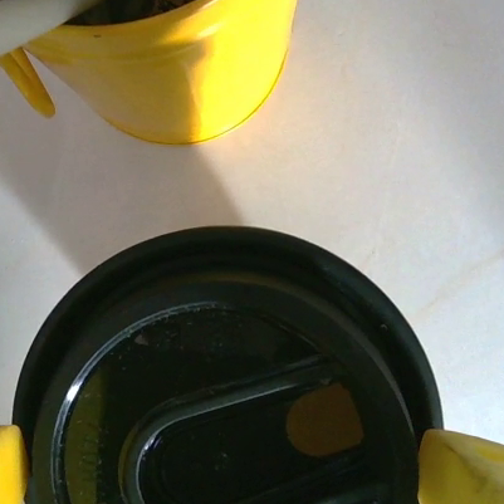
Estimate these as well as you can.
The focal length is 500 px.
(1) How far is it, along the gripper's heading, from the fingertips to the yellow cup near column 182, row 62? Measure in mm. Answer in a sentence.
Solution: Projected onto the approach axis, the distance from the fingertips to the yellow cup near column 182, row 62 comes to 55 millimetres.
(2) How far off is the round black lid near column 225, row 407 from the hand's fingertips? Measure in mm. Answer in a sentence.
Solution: The gap between the jaw tips and the round black lid near column 225, row 407 is about 10 millimetres.
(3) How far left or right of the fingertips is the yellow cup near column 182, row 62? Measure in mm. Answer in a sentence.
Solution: The left/right displacement of the yellow cup near column 182, row 62 relative to the tool tip is 10 millimetres left.
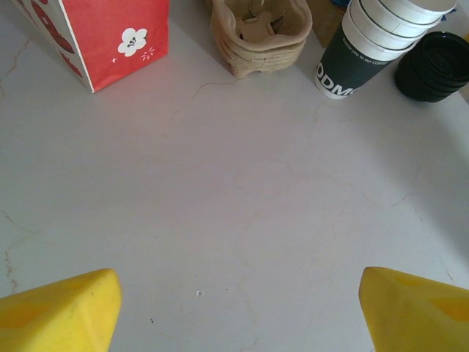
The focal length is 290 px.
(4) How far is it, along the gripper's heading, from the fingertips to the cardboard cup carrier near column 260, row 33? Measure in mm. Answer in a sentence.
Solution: Projected onto the approach axis, the distance from the fingertips to the cardboard cup carrier near column 260, row 33 comes to 335 millimetres.
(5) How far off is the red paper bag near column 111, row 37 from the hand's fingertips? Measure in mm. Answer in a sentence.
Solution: The gap between the jaw tips and the red paper bag near column 111, row 37 is about 280 millimetres.
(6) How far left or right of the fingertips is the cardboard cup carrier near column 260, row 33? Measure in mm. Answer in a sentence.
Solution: The left/right displacement of the cardboard cup carrier near column 260, row 33 relative to the tool tip is 28 millimetres right.
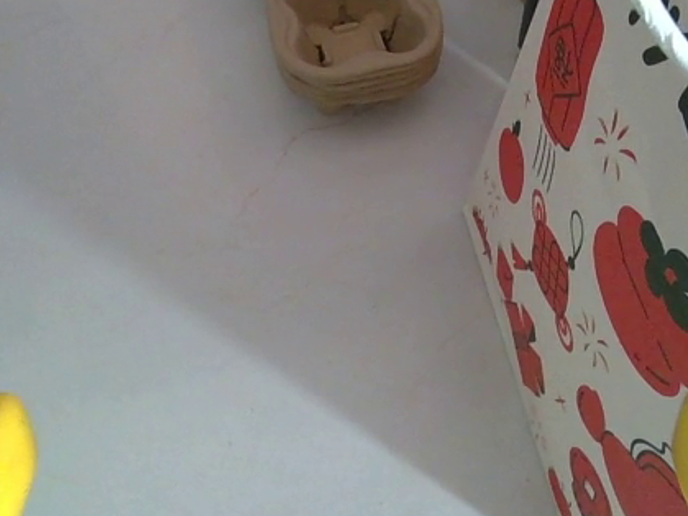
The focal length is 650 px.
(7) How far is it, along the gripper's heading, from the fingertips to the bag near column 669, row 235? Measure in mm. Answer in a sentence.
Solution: Projected onto the approach axis, the distance from the fingertips to the bag near column 669, row 235 comes to 81 millimetres.
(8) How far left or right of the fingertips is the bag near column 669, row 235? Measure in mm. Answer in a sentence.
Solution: The left/right displacement of the bag near column 669, row 235 relative to the tool tip is 86 millimetres right.
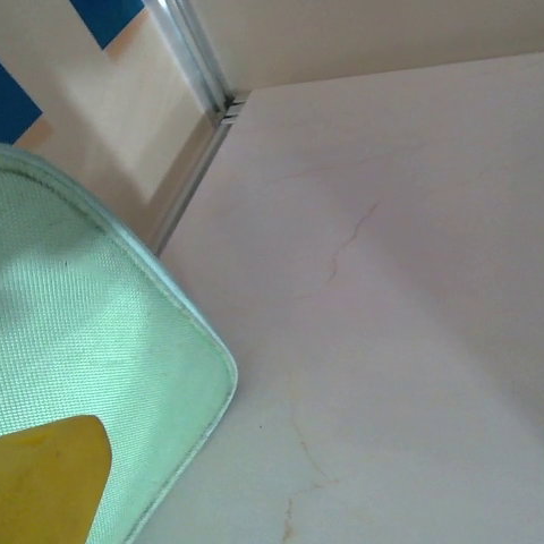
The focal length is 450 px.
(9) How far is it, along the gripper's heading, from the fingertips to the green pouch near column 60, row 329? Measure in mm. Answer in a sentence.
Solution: Projected onto the approach axis, the distance from the fingertips to the green pouch near column 60, row 329 comes to 85 millimetres.
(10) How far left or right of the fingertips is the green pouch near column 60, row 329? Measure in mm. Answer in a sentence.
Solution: The left/right displacement of the green pouch near column 60, row 329 relative to the tool tip is 110 millimetres left.
